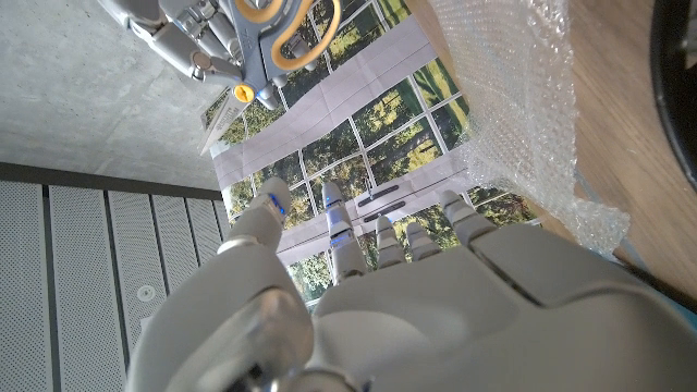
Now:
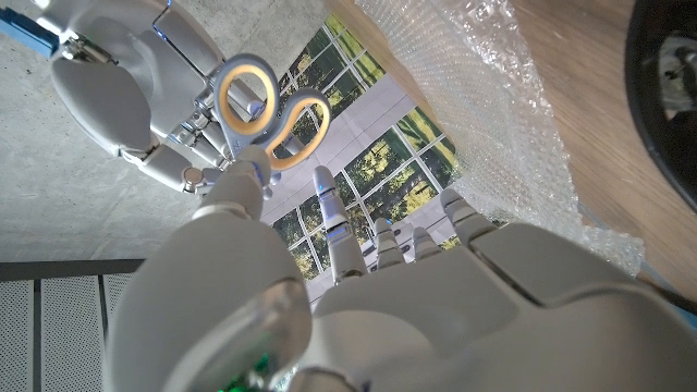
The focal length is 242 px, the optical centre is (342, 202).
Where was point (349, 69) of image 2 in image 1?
[371, 3]
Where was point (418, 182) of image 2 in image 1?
[425, 140]
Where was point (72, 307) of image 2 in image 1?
[79, 216]
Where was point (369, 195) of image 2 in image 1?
[373, 147]
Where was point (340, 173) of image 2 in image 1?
[347, 120]
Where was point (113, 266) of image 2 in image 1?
[117, 184]
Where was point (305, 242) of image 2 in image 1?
[304, 185]
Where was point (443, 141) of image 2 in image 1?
[458, 99]
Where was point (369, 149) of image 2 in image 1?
[380, 99]
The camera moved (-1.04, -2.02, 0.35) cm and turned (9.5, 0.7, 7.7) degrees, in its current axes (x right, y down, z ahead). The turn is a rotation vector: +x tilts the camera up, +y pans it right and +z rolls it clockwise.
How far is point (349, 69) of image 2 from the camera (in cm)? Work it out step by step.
In image 1: (371, 3)
Lens distortion: small, but non-square pixels can throw off triangulation
Estimated depth ≈ 82.2 cm
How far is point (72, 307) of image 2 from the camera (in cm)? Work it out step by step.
In image 1: (79, 216)
Lens distortion: small, but non-square pixels can throw off triangulation
Estimated depth ≈ 104.0 cm
